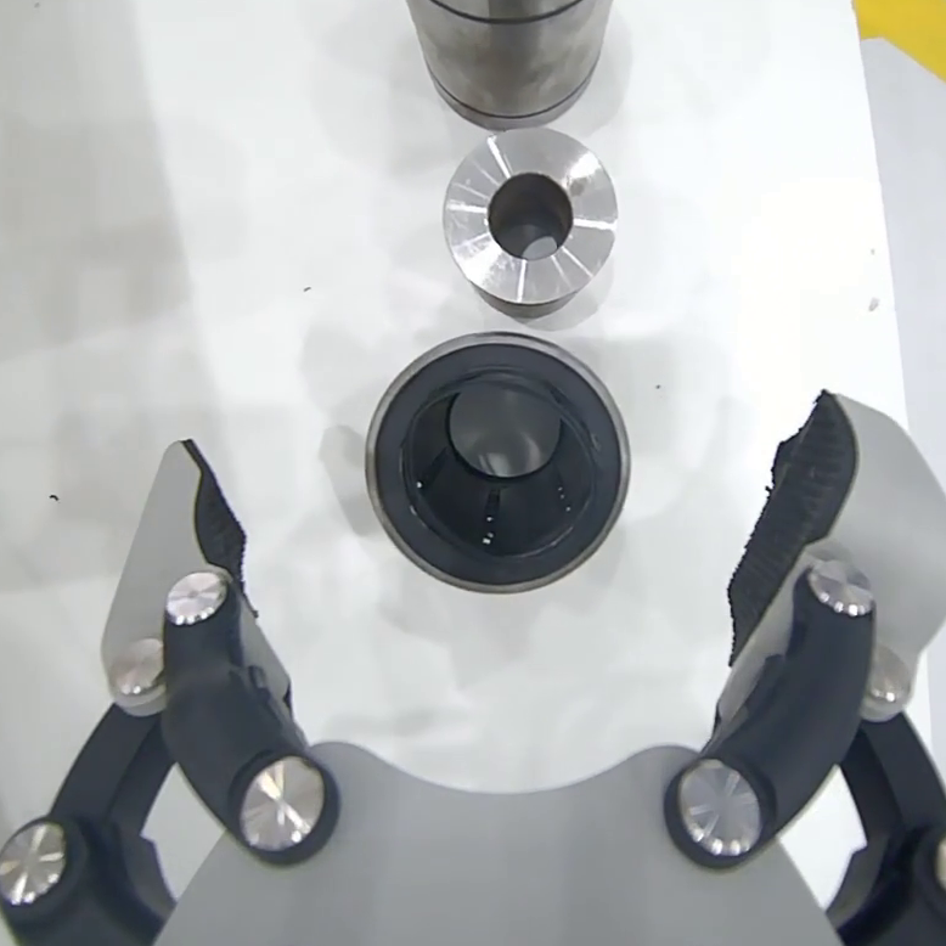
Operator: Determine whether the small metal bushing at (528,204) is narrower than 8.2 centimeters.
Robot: yes
